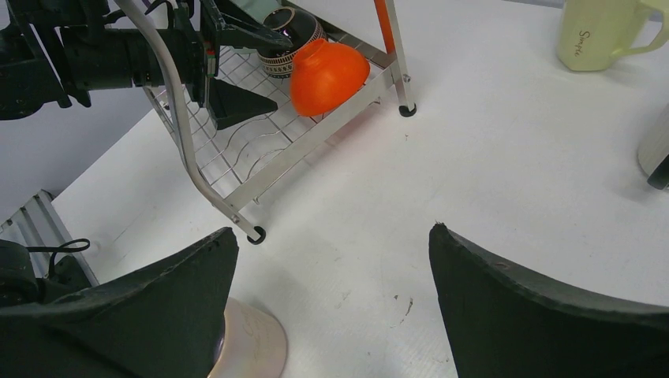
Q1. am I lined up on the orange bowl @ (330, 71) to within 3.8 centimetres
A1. No.

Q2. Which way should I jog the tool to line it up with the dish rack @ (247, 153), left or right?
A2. Left.

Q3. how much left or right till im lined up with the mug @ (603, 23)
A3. 27.7 centimetres right, roughly.

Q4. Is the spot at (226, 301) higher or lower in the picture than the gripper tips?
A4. The spot at (226, 301) is lower in the picture.

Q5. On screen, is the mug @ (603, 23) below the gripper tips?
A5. No.

